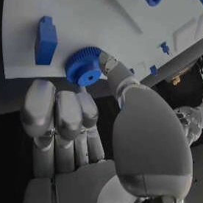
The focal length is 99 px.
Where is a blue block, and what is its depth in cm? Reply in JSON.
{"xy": [46, 40], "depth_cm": 5.1}
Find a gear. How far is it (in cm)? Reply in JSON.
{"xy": [84, 67], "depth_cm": 11.5}
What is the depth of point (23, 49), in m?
0.070
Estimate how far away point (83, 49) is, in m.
0.106
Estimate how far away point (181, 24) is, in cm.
12.1
